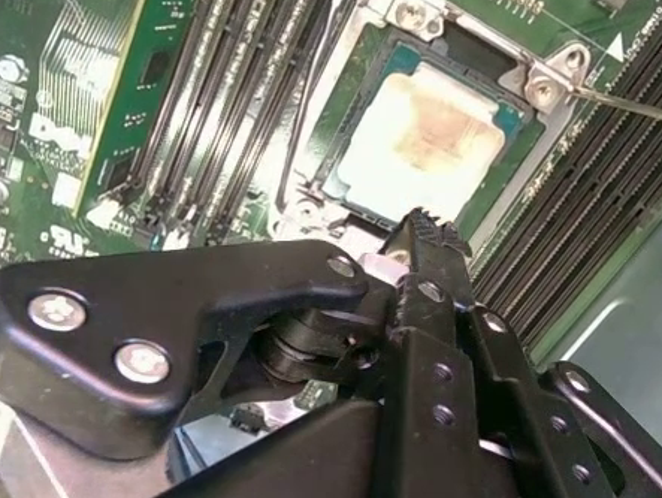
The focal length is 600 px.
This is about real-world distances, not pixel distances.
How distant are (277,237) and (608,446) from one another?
13.3cm

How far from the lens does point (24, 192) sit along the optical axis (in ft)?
0.686

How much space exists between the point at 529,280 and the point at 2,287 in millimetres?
183

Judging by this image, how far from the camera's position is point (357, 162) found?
7.45 inches

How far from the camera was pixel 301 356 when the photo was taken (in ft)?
0.354

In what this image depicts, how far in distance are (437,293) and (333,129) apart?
0.085 meters

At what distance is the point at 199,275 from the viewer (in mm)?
91

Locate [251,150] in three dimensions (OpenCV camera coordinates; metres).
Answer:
(-0.025, -0.032, 0.196)

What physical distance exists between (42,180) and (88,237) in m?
0.024

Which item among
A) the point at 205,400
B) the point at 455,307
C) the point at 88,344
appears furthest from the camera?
the point at 455,307

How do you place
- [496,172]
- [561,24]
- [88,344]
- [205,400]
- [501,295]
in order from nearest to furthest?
[88,344]
[205,400]
[561,24]
[496,172]
[501,295]

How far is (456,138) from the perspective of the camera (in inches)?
7.25

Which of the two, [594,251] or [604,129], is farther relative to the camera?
[594,251]

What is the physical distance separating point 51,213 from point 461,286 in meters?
0.149

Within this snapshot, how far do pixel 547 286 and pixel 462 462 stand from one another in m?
0.156

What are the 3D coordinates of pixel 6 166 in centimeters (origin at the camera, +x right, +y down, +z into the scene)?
(-10.6, -2.7, 20.5)

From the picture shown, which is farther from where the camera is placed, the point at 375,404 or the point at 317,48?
the point at 317,48

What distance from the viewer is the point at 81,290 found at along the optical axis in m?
0.076

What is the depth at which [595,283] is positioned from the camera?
0.699ft

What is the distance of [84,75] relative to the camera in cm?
18.9

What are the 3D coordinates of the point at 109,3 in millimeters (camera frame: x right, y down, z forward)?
(-63, -70, 179)

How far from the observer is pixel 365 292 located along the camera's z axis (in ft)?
0.369
